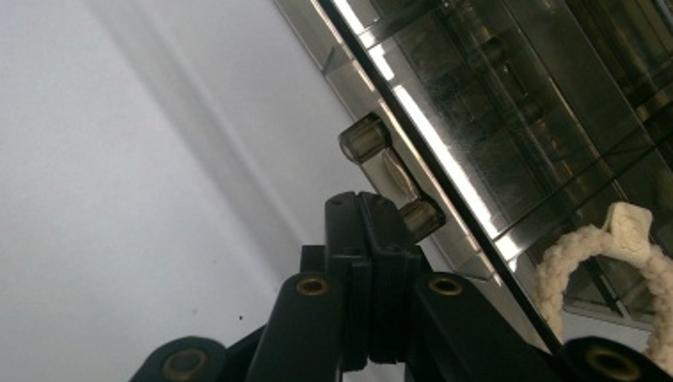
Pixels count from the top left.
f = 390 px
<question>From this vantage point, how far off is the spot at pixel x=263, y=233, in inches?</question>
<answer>~6.8 inches</answer>
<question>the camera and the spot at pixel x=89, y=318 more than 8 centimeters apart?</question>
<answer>Yes</answer>
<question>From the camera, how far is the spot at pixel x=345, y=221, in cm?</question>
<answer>~9.2 centimeters</answer>
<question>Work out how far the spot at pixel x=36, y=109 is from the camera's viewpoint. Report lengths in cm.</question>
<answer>~15.6 centimeters</answer>
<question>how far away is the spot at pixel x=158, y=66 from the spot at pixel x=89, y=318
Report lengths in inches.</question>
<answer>~4.4 inches</answer>
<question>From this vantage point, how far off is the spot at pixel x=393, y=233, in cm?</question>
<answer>~8.5 centimeters</answer>
